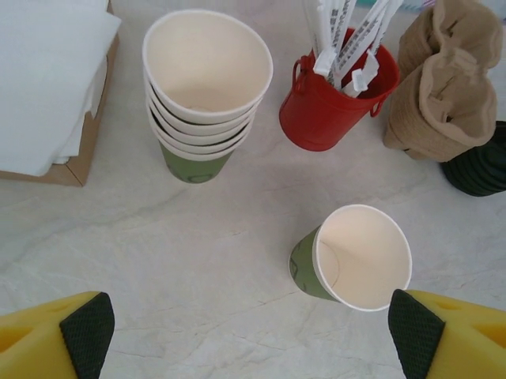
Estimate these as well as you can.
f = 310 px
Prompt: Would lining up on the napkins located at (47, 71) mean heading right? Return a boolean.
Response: false

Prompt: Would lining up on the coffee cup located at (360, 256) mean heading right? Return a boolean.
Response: true

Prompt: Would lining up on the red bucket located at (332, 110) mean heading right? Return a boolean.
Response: true

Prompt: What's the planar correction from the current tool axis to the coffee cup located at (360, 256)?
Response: right 11.9 cm, then down 13.6 cm

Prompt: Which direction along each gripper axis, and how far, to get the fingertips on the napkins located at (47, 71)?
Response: left 19.3 cm, then up 4.6 cm, then forward 24.8 cm

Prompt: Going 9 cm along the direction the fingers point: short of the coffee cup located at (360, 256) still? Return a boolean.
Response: true

